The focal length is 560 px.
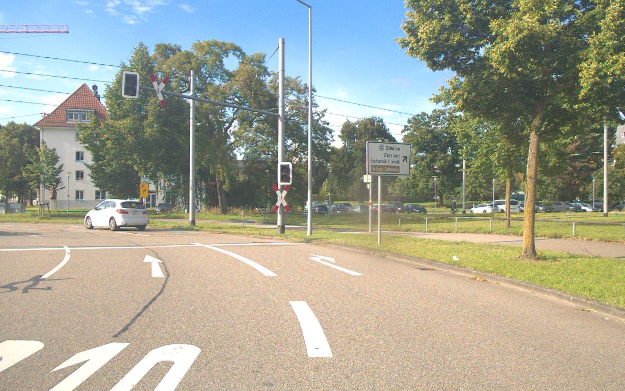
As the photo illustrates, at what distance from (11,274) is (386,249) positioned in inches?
403

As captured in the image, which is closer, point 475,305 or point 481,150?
point 475,305

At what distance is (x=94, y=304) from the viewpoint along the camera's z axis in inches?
317

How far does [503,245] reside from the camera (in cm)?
1859

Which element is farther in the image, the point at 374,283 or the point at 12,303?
the point at 374,283

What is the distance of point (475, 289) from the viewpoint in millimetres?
10131

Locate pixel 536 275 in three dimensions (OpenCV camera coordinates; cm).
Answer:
(444, 150, 1106)

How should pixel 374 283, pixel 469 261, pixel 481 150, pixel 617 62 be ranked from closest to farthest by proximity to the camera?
pixel 374 283 → pixel 617 62 → pixel 469 261 → pixel 481 150

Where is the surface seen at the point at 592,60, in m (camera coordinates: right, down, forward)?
(6.07, -2.79, 12.14)

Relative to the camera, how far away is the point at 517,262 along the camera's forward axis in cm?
1314

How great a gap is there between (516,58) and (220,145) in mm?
33613

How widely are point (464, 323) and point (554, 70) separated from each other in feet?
36.3

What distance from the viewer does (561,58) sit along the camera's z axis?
1341cm

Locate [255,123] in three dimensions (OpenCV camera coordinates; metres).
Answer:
(-5.10, -6.17, 50.40)

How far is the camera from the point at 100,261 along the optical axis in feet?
44.8

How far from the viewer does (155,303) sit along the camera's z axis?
26.8 ft

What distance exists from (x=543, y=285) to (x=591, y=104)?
477 cm

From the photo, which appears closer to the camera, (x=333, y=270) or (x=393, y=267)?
(x=333, y=270)

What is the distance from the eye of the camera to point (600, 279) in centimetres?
1068

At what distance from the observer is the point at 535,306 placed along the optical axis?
847cm

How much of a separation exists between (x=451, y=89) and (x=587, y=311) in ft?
31.6

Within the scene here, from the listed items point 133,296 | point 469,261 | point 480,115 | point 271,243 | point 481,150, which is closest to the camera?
point 133,296

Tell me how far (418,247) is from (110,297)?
37.8 feet
